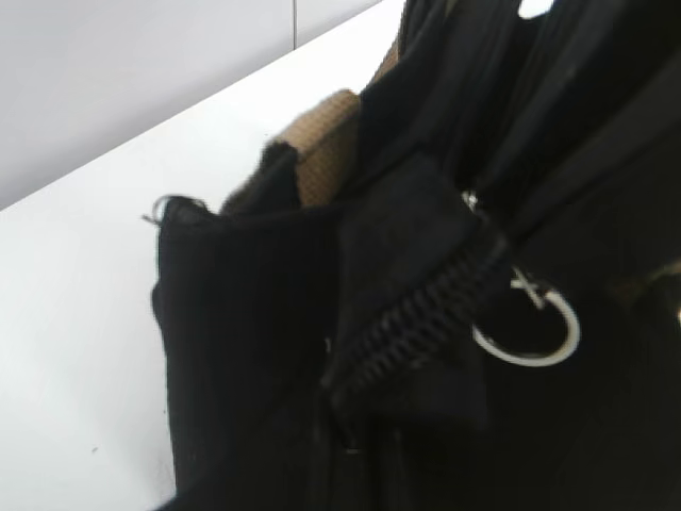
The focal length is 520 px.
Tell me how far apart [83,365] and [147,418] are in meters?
0.043

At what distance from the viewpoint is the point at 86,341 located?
0.255 metres

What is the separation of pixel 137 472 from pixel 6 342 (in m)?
0.097

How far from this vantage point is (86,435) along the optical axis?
22.9 cm

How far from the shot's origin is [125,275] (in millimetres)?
280

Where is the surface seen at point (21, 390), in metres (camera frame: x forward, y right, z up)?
(0.241, -0.147, -0.068)

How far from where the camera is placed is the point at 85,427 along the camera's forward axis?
0.758 ft

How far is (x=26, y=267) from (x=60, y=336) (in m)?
0.051

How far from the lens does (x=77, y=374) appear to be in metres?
0.246

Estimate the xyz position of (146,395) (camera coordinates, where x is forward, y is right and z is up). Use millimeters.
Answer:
(241, -90, -71)

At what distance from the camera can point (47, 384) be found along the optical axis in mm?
242

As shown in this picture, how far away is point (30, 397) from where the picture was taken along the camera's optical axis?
0.783 ft

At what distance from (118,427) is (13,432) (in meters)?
0.045

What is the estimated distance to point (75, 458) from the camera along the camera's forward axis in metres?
0.223

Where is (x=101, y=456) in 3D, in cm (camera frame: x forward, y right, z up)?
(22.4, -10.3, -9.2)

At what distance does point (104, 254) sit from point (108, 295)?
0.026 metres

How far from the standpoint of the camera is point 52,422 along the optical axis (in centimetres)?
23.2
